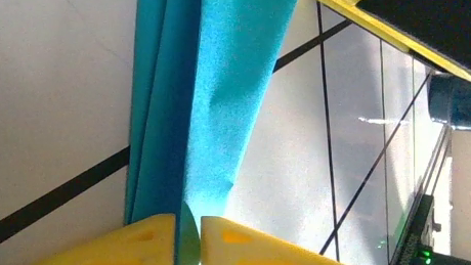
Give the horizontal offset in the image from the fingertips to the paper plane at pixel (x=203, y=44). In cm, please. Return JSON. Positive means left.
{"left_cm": -0.4}
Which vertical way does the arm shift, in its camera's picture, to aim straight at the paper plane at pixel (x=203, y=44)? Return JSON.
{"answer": "up"}
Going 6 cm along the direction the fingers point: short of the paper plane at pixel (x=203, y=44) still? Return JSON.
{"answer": false}
